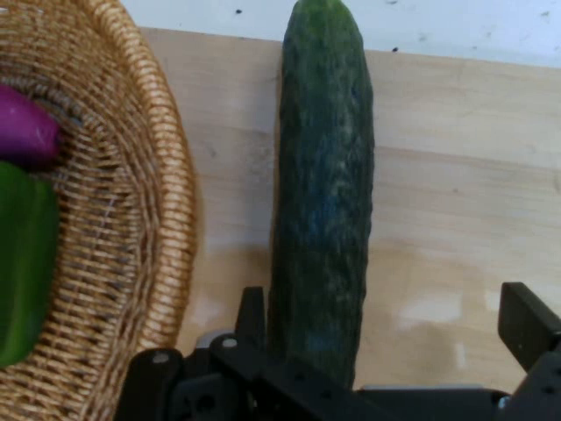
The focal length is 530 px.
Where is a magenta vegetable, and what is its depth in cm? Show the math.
Location: (25, 135)
Edge pixels: (30, 100), (30, 164)
Apparent size = 164 − 100 = 64 px
Physical size ≈ 2.7 cm
Depth = focal length × physical size ÷ apparent size = 530 × 2.7 ÷ 64 = 22.4 cm
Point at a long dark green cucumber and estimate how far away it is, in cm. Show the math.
Location: (324, 193)
Edge pixels: (278, 190), (372, 195)
Apparent size = √((372 − 278)² + (195 − 190)²) = 94 px
Physical size ≈ 3.5 cm
Depth = focal length × physical size ÷ apparent size = 530 × 3.5 ÷ 94 = 19.7 cm
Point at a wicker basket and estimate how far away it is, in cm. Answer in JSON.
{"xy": [131, 220], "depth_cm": 24.4}
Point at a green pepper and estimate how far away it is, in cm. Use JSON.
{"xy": [22, 263], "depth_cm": 20.8}
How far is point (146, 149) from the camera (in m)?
0.239
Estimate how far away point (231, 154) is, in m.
0.249
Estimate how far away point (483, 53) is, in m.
0.249
